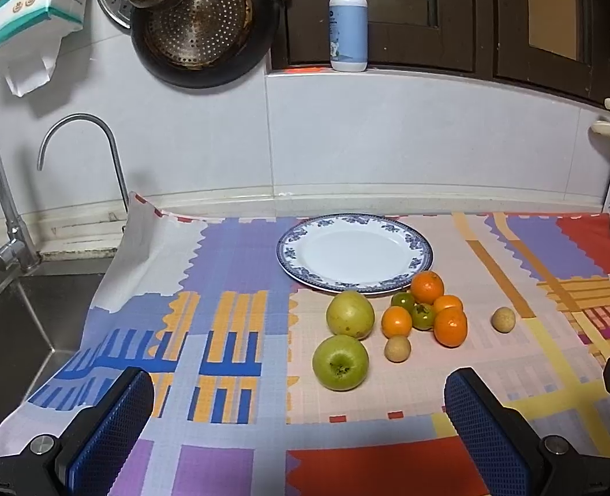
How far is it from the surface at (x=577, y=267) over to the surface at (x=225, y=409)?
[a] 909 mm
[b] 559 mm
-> [b] 559 mm
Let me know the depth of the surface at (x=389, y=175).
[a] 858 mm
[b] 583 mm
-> [b] 583 mm
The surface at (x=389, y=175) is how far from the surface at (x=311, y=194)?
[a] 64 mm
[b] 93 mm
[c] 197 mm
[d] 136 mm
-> [d] 136 mm
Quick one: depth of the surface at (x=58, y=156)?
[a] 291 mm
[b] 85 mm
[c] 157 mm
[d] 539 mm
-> [d] 539 mm
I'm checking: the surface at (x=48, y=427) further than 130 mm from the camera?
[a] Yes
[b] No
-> [a] Yes
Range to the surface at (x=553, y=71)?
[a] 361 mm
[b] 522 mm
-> [b] 522 mm
